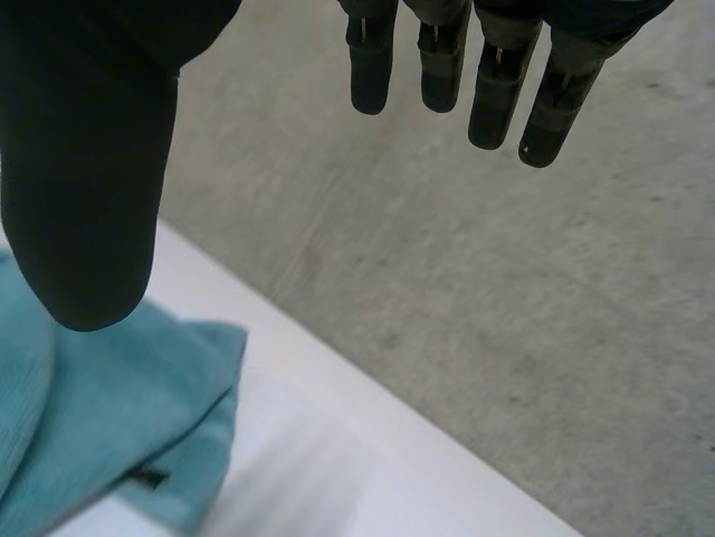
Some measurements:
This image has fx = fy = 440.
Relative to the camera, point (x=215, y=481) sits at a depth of 34 cm.
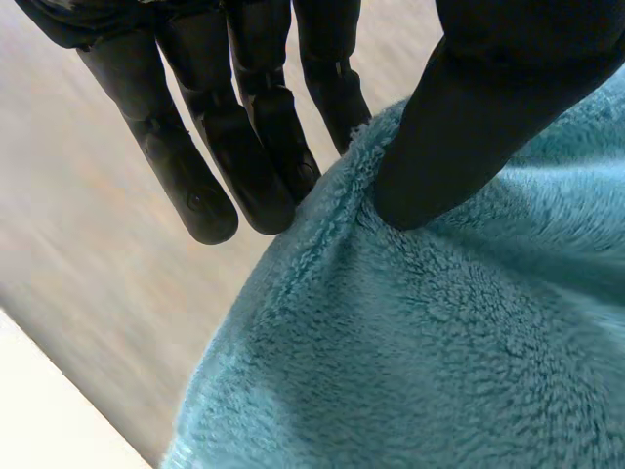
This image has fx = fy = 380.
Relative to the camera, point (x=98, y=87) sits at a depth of 59 cm.
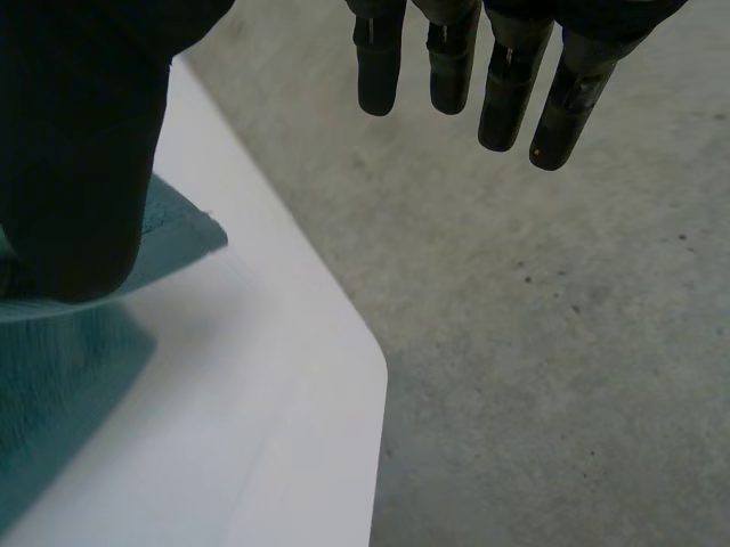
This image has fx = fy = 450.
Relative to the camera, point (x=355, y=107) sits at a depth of 51 cm.
